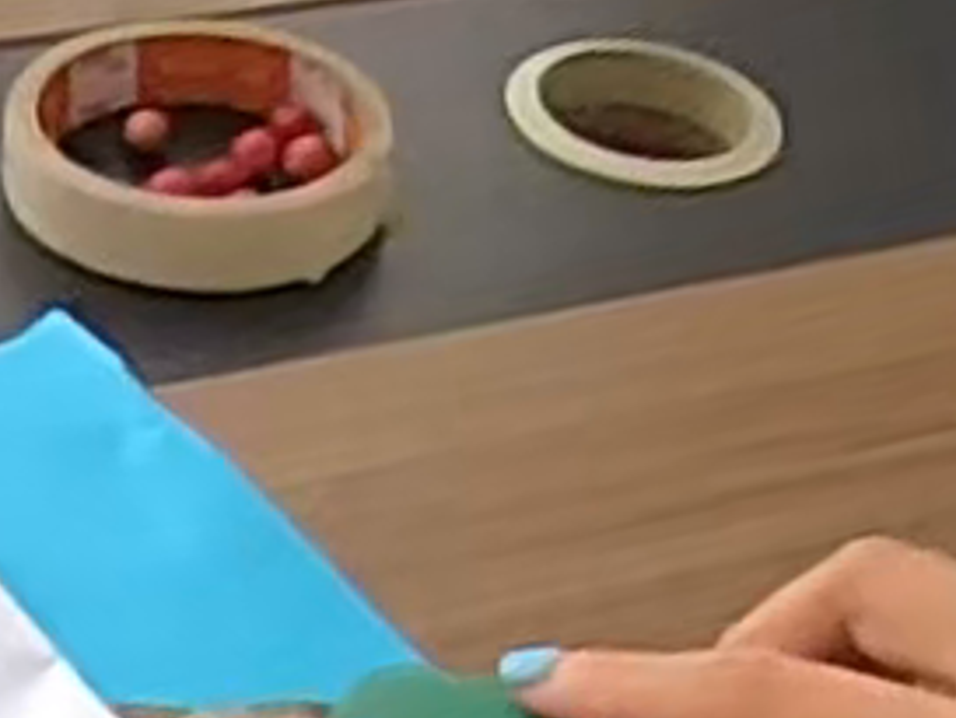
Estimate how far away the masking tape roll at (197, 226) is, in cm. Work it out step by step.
Edge pixels: (0, 159), (393, 159)
Real size ≈ 9.2 cm
Apparent size = 393 - 0 = 393 px
Focal length ≈ 2390 px
Depth = focal length × real size / apparent size = 2390 × 9.2 / 393 = 55.9 cm
